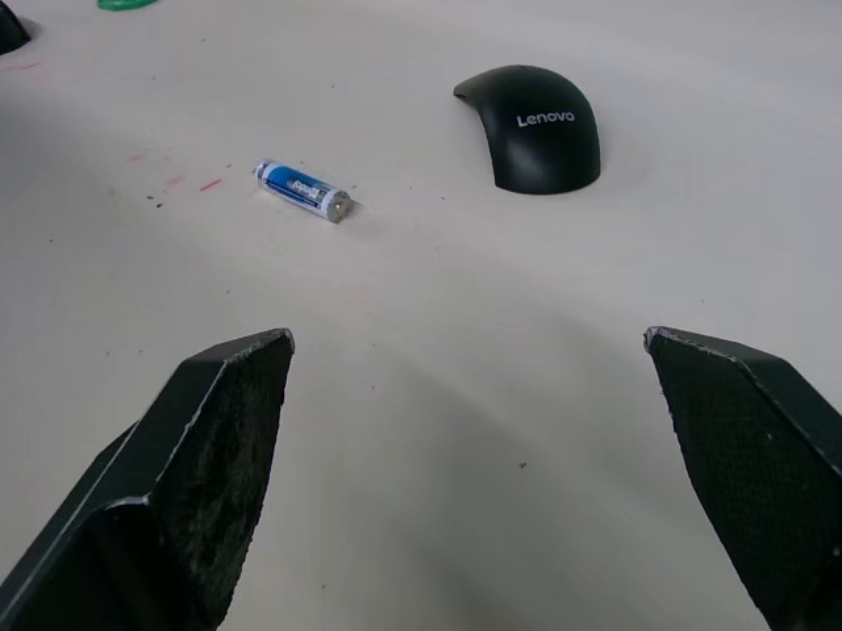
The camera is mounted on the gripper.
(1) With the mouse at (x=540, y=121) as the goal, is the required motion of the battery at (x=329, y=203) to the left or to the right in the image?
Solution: right
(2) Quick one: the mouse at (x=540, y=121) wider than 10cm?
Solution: no
